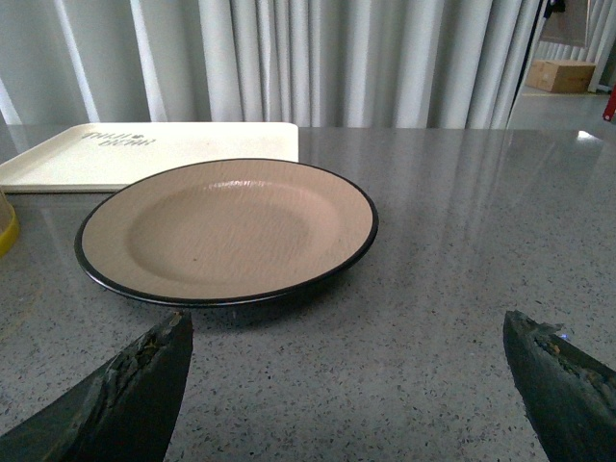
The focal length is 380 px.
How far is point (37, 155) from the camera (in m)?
0.541
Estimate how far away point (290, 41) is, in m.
0.637
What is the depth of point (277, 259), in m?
0.303
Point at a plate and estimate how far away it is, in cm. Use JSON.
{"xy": [221, 233], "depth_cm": 33.2}
